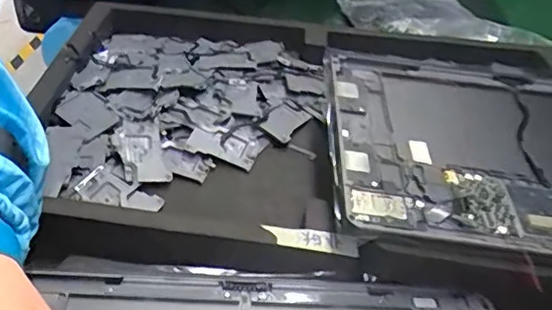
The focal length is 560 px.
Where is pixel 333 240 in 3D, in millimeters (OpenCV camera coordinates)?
(30, 47, 312)

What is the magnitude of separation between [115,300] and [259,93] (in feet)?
0.729

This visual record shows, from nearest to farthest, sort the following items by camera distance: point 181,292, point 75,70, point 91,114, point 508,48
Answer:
1. point 181,292
2. point 91,114
3. point 75,70
4. point 508,48

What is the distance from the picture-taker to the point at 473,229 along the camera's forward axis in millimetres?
302

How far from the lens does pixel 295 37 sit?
512 mm

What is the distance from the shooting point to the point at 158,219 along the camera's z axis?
1.028ft

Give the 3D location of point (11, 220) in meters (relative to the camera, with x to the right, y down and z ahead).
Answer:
(-0.120, 0.030, 0.239)

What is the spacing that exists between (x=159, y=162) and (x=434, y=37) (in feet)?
0.969

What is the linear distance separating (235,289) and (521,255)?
0.463ft

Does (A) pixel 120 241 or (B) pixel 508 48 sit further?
(B) pixel 508 48

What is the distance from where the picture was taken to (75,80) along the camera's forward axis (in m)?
0.421

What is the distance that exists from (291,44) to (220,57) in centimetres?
7.1

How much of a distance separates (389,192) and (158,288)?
135mm

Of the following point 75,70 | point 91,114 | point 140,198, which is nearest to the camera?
point 140,198

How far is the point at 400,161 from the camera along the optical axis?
0.335 metres

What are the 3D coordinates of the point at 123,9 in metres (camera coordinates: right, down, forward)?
(-0.147, -0.142, 0.524)

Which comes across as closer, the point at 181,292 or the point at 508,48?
the point at 181,292

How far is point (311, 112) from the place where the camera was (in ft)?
1.465

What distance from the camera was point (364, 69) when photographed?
0.405m

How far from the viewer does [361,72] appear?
1.312 ft

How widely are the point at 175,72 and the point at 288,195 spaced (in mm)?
142

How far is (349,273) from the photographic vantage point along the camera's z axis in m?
0.308

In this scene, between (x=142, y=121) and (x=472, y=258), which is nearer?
(x=472, y=258)
